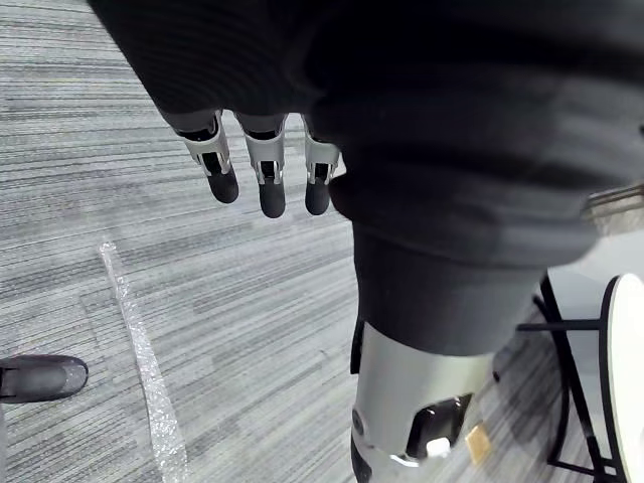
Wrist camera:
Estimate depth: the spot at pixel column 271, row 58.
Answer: It's roughly 2.4 inches from the lens.
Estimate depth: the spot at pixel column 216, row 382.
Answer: It's roughly 23.9 inches from the lens.
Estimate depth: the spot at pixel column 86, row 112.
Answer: It's roughly 22.5 inches from the lens.
